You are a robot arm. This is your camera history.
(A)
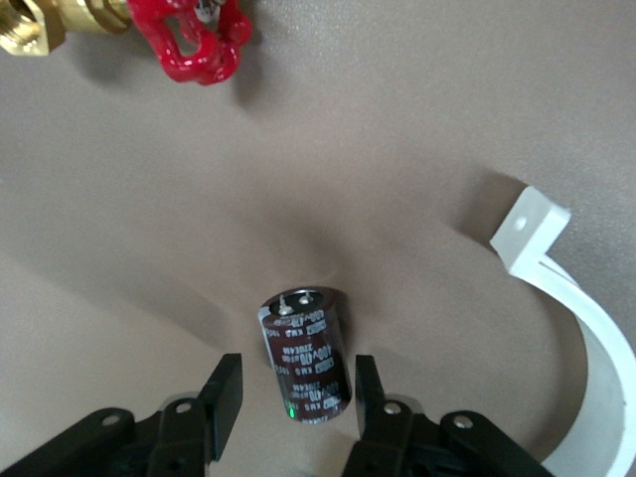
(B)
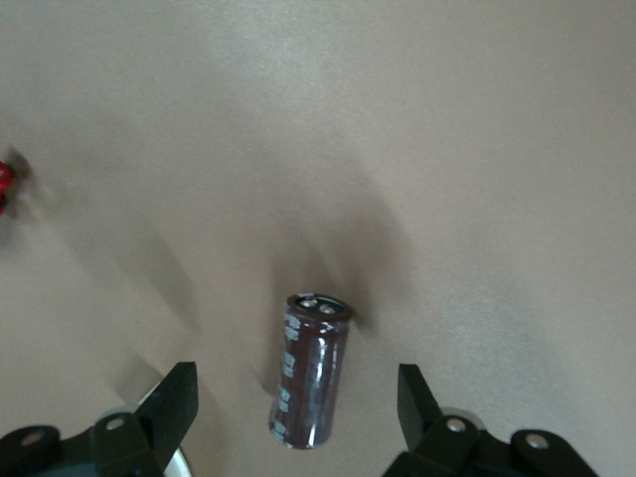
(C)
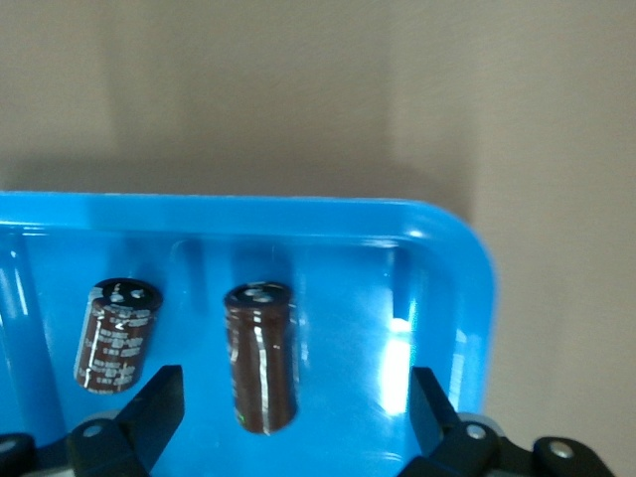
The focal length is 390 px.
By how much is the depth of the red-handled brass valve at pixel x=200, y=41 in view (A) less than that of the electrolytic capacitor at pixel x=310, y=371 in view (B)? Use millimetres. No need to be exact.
55 millimetres
